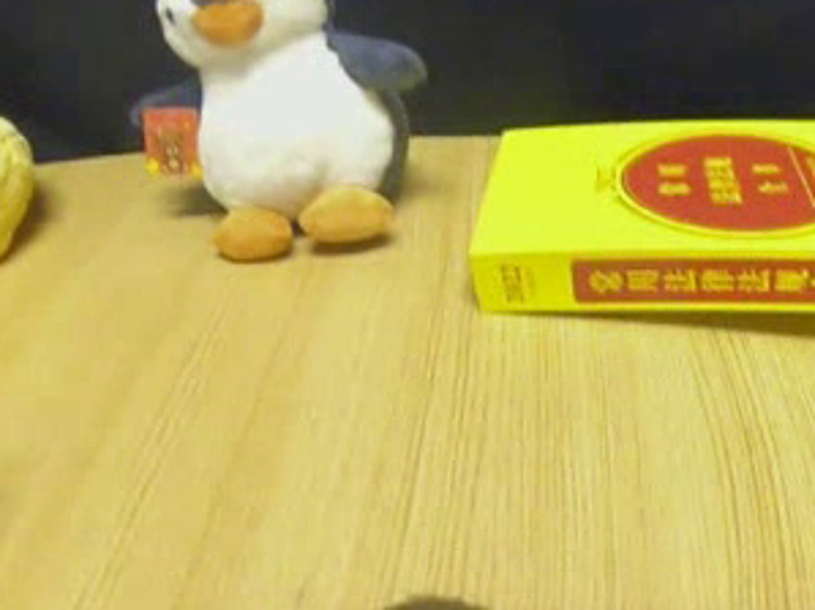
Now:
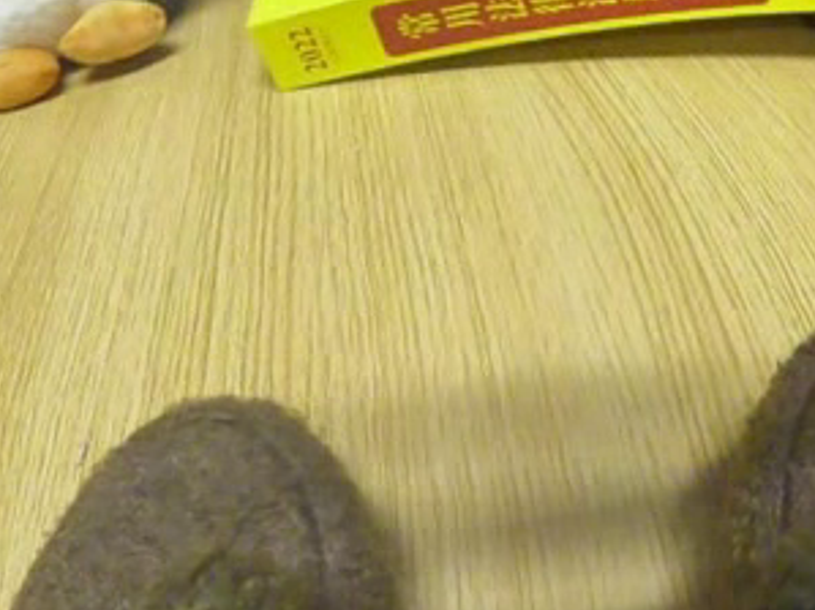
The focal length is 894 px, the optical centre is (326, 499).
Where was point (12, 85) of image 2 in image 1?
[250, 242]
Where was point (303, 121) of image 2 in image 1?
[498, 346]
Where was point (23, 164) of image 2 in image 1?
[253, 323]
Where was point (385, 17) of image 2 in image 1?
[581, 271]
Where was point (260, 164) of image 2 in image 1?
[463, 379]
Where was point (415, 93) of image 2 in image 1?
[591, 338]
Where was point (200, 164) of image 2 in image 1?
[409, 368]
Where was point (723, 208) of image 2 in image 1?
[809, 487]
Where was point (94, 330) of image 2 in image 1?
[314, 496]
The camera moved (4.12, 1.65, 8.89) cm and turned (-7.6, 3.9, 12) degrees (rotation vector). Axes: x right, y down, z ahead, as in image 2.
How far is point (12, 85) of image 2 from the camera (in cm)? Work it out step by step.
In image 1: (250, 242)
Lens distortion: too large to triangulate
Depth by eye: about 38.4 cm
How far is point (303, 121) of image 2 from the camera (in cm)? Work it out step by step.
In image 1: (498, 346)
Lens distortion: too large to triangulate
Depth by eye: about 32.6 cm
